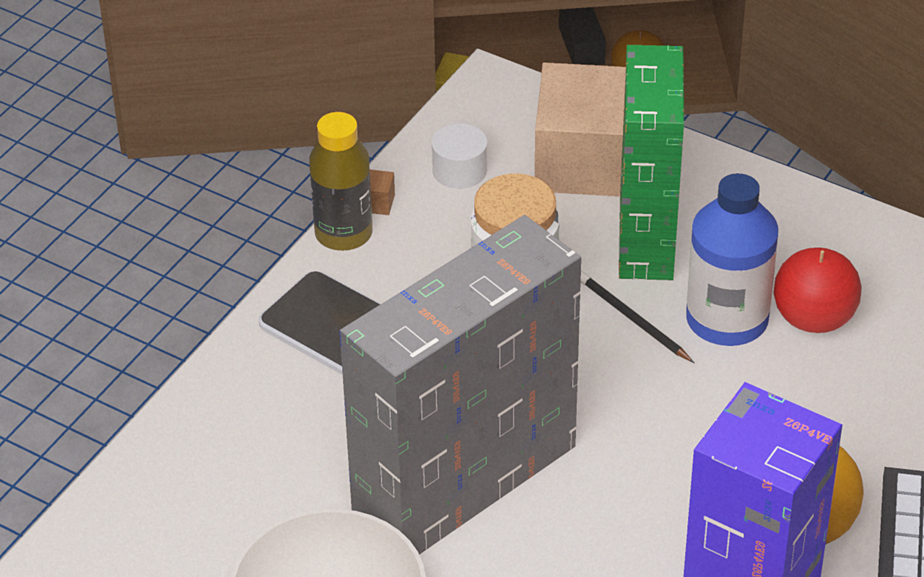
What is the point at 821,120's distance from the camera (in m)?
3.368

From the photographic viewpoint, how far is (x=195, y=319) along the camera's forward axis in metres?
3.222

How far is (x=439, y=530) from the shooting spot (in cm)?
176.1

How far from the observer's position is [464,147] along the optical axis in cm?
201.4

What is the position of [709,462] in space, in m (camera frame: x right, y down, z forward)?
(0.156, 0.109, 1.581)

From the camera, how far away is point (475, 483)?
1.760 metres

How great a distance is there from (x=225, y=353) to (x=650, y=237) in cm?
33.4

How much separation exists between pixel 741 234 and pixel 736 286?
0.148 ft

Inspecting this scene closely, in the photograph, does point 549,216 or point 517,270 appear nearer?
point 517,270

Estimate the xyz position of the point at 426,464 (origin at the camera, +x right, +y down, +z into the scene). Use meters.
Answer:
(-0.024, 0.119, 1.702)

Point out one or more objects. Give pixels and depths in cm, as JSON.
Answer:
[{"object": "bottle", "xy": [732, 265], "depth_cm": 183.9}]

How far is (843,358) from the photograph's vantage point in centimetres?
188.9

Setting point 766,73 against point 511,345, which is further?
point 766,73

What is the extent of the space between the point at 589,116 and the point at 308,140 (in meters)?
1.490

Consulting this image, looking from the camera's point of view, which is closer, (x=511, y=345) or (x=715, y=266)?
(x=511, y=345)

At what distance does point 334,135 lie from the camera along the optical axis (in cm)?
190.7

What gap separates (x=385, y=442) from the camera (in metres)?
1.677

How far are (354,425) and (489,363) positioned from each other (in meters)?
0.102
